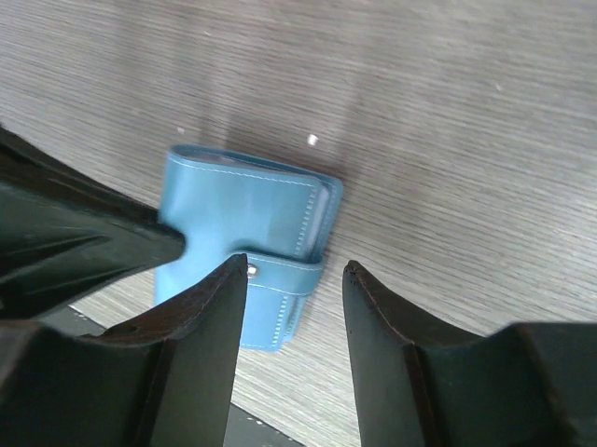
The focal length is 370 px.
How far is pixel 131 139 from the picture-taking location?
22.5 cm

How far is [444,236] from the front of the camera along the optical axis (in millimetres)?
167

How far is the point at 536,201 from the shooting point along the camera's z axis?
149mm

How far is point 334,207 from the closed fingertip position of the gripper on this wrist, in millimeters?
40

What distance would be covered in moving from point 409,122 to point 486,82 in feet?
0.108

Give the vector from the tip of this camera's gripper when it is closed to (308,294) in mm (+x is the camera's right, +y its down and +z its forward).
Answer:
(7, 18, 37)

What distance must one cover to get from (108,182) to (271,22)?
0.151 metres

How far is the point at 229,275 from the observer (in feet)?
0.393

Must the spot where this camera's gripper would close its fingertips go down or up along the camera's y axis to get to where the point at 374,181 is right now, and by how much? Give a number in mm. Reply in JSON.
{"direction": "up", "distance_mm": 38}

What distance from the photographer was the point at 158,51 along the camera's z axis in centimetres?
20.0

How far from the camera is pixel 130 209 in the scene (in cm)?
16.0

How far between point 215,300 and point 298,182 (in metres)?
0.076

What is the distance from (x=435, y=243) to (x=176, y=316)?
12.5 cm

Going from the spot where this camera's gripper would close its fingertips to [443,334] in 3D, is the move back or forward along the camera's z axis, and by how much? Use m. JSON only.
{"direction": "back", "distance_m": 0.076}

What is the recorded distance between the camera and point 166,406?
0.211 feet

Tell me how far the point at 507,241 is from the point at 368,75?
9.5 cm

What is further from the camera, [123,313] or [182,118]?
[123,313]

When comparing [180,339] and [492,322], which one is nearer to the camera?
[180,339]

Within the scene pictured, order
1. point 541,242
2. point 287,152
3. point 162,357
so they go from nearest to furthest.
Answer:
point 162,357, point 541,242, point 287,152

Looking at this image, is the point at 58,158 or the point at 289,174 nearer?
the point at 289,174

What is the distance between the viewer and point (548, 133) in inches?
5.57

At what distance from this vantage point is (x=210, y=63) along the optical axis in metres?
0.190

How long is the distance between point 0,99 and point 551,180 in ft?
1.140

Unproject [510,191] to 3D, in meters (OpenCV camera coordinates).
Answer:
(0.088, -0.013, 0.152)

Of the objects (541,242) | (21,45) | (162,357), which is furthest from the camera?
(21,45)

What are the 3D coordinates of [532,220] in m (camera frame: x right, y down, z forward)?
(0.097, -0.001, 0.151)

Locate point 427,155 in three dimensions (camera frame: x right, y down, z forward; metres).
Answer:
(0.056, -0.030, 0.161)
